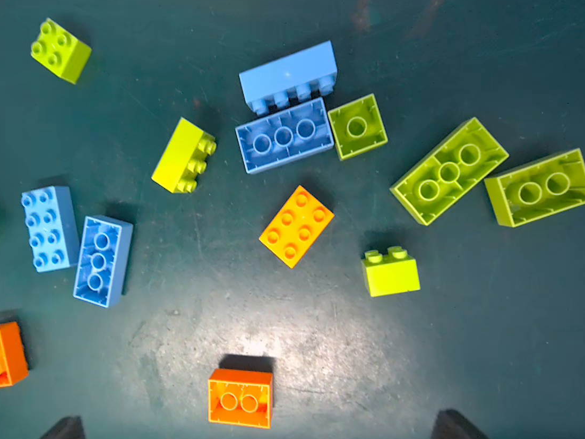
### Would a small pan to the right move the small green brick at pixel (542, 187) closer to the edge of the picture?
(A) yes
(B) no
(B)

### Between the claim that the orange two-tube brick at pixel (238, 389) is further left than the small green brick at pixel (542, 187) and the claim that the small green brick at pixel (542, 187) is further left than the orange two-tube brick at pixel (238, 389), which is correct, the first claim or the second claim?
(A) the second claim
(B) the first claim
(B)

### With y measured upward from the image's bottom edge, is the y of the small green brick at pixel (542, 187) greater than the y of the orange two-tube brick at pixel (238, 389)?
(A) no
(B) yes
(B)

